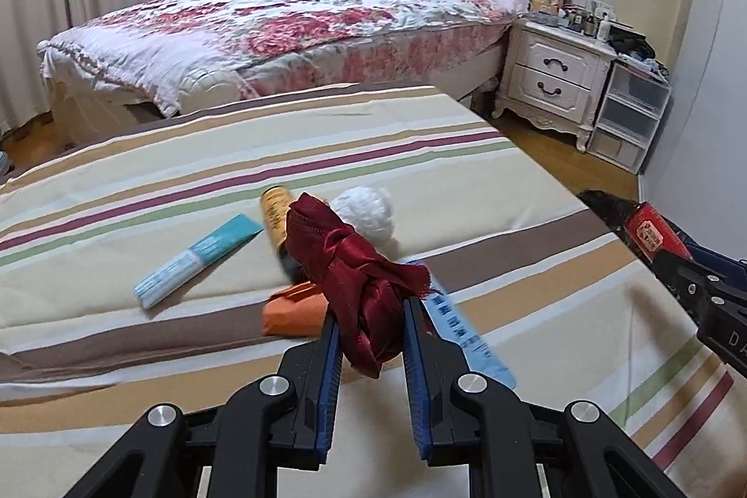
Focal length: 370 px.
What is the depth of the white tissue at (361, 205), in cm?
21.5
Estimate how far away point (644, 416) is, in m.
0.141
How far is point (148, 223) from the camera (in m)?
0.235
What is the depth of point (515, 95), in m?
1.716
